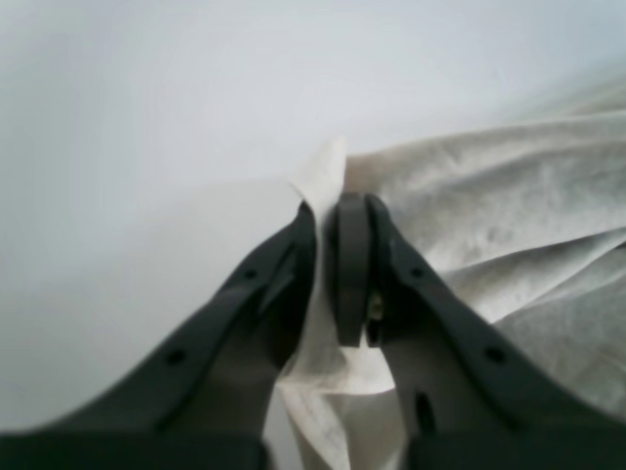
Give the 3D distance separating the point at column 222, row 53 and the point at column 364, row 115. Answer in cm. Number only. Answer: 7.0
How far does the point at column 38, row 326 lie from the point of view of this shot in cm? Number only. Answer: 19.5
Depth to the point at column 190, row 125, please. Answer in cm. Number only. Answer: 16.5
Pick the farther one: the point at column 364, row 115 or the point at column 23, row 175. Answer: point at column 23, row 175
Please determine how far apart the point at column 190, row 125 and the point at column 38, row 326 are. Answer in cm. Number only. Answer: 13.4
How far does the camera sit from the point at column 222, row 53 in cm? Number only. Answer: 16.0
